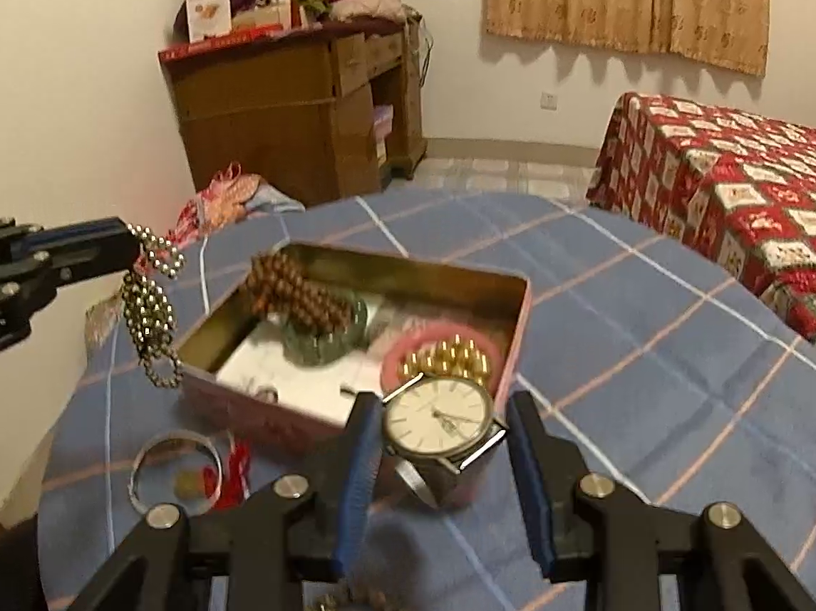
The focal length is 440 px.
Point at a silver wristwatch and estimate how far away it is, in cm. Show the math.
Position in the image: (442, 429)
Opposite edges: (395, 457), (493, 410)
Apparent span = sqrt((493 - 395)^2 + (457 - 410)^2) = 109 px
Actual span: about 3.0 cm
Depth = focal length * actual span / apparent span = 440 * 3.0 / 109 = 12.1 cm
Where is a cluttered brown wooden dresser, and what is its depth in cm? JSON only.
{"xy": [283, 105], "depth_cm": 112.1}
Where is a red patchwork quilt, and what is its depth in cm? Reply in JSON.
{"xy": [735, 169], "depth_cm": 62.1}
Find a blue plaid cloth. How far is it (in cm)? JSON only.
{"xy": [687, 394], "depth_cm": 25.1}
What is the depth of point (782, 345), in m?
0.26
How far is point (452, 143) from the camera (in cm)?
231.3
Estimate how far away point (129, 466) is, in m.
0.21
